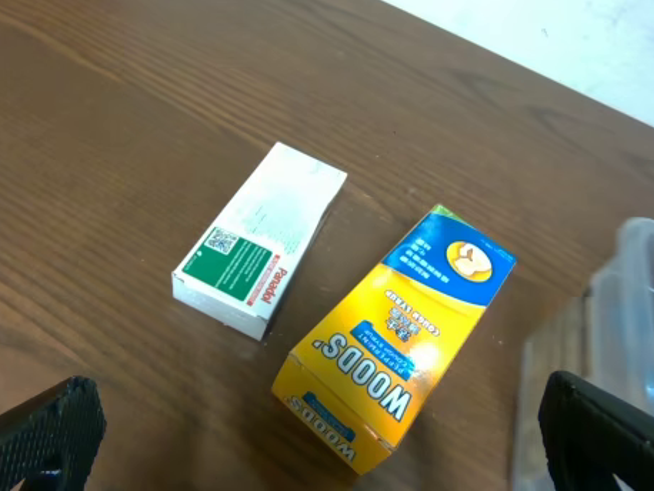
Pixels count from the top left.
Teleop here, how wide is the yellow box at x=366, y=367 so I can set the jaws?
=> About 0.054 metres.
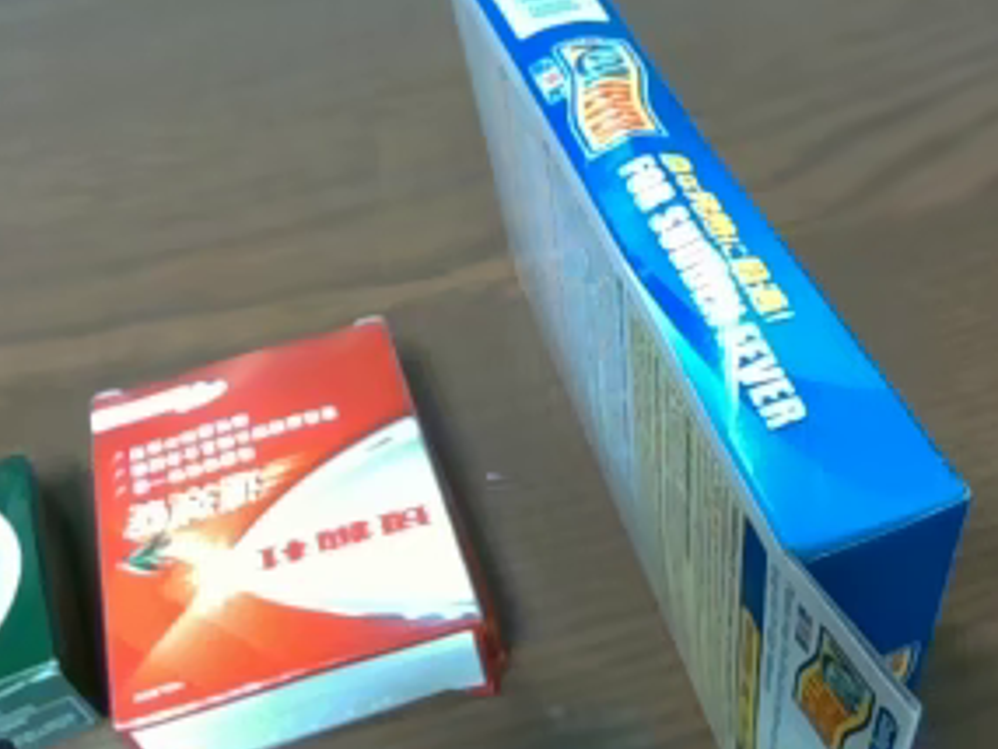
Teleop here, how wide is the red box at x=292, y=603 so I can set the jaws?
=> About 0.070 metres.
